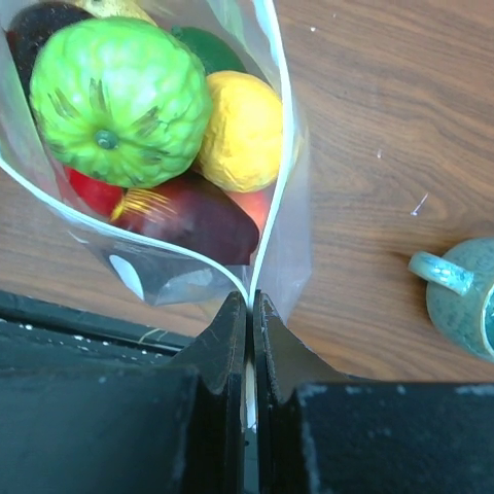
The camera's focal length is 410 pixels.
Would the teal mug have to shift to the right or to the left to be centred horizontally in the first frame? Left.
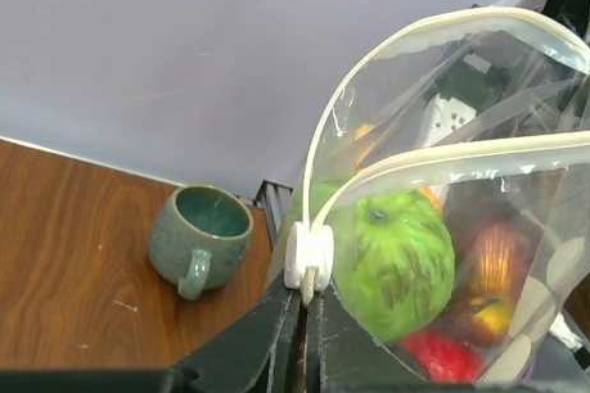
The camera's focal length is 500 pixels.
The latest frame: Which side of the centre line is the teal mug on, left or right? Left.
